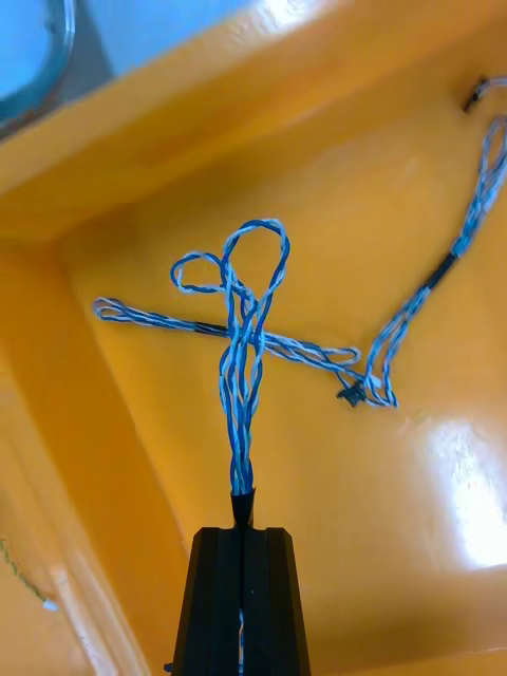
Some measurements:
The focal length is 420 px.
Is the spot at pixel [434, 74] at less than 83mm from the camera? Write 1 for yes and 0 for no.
0
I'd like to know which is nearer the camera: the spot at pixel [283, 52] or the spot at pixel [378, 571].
spot at pixel [283, 52]
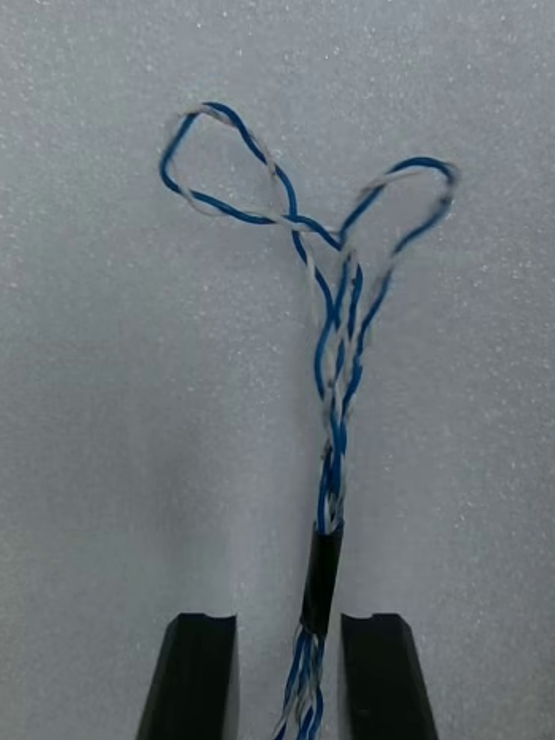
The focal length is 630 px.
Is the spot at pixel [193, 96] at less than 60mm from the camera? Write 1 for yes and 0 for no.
0
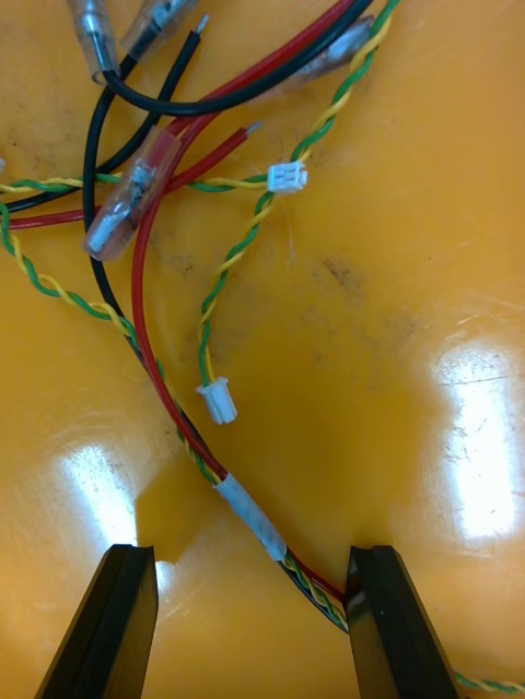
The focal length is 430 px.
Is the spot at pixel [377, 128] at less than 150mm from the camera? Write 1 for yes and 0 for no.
1
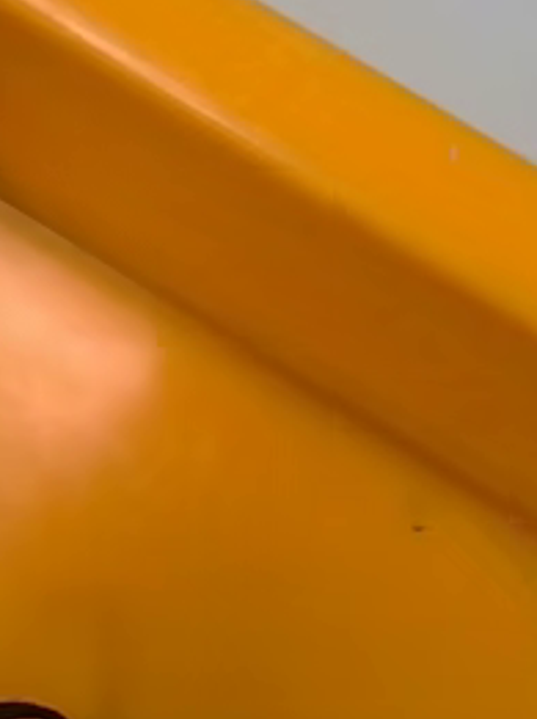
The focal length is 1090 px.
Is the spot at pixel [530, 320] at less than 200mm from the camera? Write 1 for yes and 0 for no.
1
